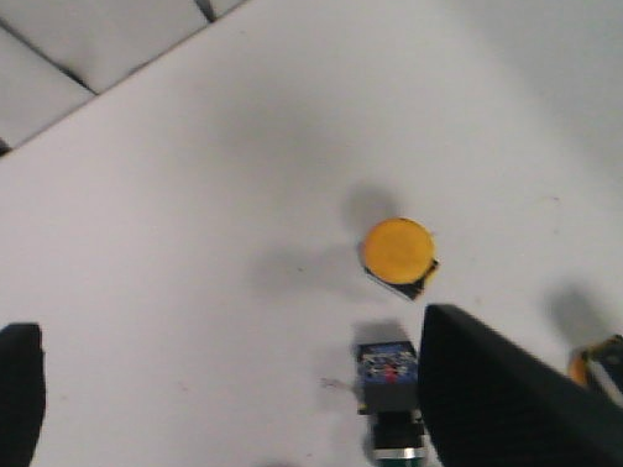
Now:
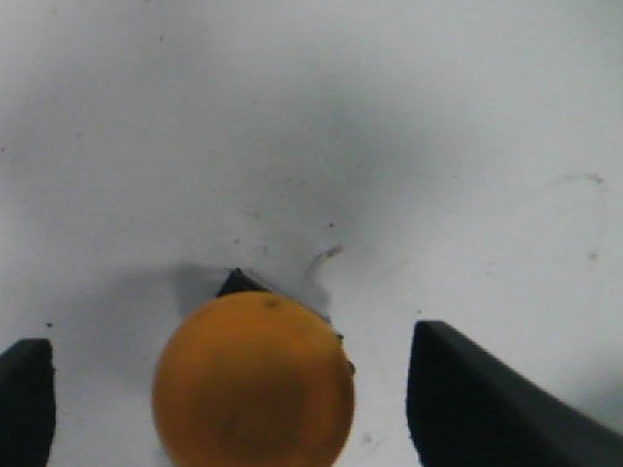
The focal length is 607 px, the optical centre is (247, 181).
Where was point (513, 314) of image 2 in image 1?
[523, 265]
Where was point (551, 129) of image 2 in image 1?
[534, 180]
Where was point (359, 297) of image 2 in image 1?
[446, 260]
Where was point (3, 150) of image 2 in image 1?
[279, 201]
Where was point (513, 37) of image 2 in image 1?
[511, 141]
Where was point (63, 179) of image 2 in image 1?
[305, 212]
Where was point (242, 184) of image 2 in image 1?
[387, 211]
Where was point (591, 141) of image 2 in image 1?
[554, 185]
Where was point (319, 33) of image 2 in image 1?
[420, 144]
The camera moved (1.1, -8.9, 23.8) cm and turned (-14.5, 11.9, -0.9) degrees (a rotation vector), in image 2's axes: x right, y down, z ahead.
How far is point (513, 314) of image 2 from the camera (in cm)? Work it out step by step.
Same point in image 1: (523, 265)
Lens distortion: small
With the camera's turn undone = (523, 265) rotated by (14.5, -11.9, 0.9) degrees = (381, 113)
Disparity in y = 113 - 314 = -201 px
Pixels from centre = 113 - 181 = -68 px
Depth = (focal length * move down - pixels from centre * move ahead) / disparity = (607 * (-8.9) - (-68) * 23.8) / (-201) = (-5402.3 - (-1618.4)) / (-201) = -3783.9 / (-201) = 18.8 cm
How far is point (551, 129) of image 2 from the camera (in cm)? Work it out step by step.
Same point in image 1: (534, 180)
Lens distortion: small
With the camera's turn undone = (534, 180) rotated by (14.5, -11.9, 0.9) degrees = (399, 32)
Disparity in x = 399 - 551 = -152 px
Pixels from centre = 399 - 247 = 152 px
Depth = (focal length * move right - pixels from centre * move ahead) / disparity = (607 * 1.1 - 152 * 23.8) / (-152) = (667.7 - 3617.6) / (-152) = -2949.9 / (-152) = 19.4 cm
